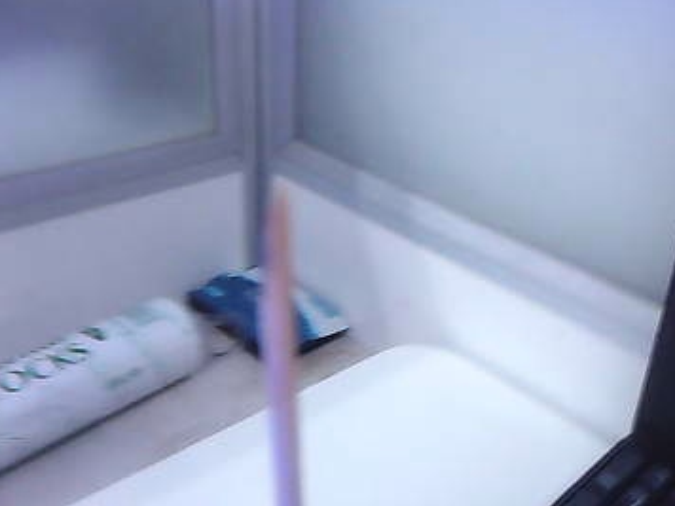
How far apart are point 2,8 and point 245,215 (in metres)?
0.28

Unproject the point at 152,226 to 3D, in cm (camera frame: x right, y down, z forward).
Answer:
(-16.2, -2.2, 78.7)

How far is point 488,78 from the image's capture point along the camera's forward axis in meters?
0.62

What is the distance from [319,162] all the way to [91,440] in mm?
302

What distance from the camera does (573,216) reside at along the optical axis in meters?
0.59

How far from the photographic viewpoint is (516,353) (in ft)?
2.12

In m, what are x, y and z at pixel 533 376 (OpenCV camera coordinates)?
(0.149, 0.093, 0.639)

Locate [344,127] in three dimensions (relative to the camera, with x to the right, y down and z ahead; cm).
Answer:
(0.6, -10.7, 75.4)

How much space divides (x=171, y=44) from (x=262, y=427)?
34.3cm

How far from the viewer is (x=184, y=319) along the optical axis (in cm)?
71.7

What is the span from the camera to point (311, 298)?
0.82 m

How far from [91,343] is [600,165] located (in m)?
0.39

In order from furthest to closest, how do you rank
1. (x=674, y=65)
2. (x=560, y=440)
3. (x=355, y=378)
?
1. (x=355, y=378)
2. (x=560, y=440)
3. (x=674, y=65)

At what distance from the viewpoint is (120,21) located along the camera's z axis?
71.6 centimetres

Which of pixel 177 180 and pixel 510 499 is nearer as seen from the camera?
pixel 510 499

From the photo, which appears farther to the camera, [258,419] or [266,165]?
[266,165]

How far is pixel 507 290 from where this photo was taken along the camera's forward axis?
0.64 meters

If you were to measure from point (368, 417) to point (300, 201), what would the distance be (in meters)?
0.26

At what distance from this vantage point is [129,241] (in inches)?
30.52

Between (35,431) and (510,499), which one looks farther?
(35,431)

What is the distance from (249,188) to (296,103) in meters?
0.10

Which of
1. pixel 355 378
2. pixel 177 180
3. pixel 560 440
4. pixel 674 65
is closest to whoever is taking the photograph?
pixel 674 65

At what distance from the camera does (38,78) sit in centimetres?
69.0
